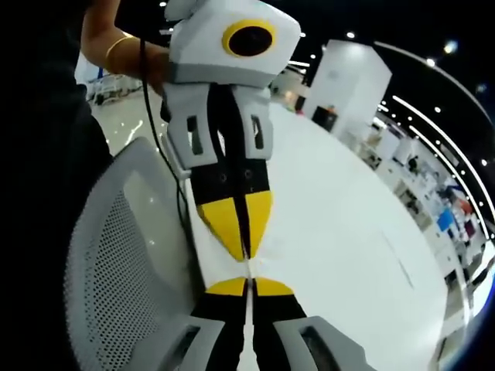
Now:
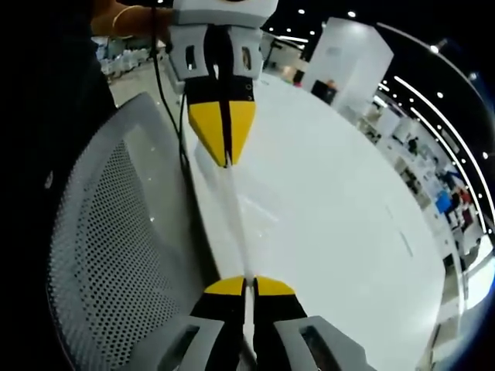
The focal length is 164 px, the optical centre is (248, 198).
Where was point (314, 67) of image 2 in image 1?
[315, 92]
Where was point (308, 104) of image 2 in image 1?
[310, 133]
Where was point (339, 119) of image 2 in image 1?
[340, 147]
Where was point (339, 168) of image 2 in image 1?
[338, 204]
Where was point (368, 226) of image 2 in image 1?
[365, 263]
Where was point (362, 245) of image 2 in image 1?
[358, 283]
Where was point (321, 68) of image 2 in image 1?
[322, 93]
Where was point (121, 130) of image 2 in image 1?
[119, 179]
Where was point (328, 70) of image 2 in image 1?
[328, 95]
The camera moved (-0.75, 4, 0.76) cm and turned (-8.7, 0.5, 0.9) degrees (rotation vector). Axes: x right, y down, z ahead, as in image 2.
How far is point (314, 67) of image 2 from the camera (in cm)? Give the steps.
In image 1: (315, 92)
Lens distortion: too large to triangulate
Depth ≈ 189.3 cm
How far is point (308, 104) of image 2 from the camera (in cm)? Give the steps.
In image 1: (310, 133)
Lens distortion: too large to triangulate
Depth ≈ 89.1 cm
